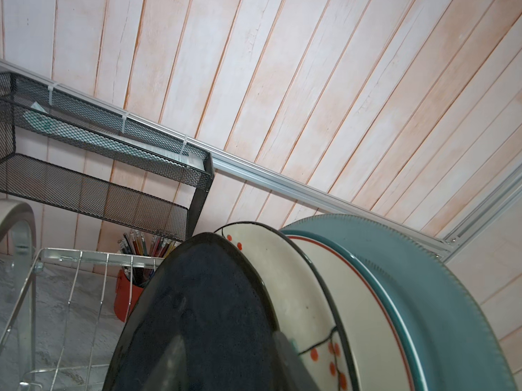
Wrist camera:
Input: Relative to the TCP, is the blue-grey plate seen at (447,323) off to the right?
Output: Yes.
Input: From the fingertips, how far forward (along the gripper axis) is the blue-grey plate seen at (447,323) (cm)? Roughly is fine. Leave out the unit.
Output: 3
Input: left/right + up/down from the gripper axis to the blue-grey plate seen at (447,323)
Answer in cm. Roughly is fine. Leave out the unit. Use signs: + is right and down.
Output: [13, 3]
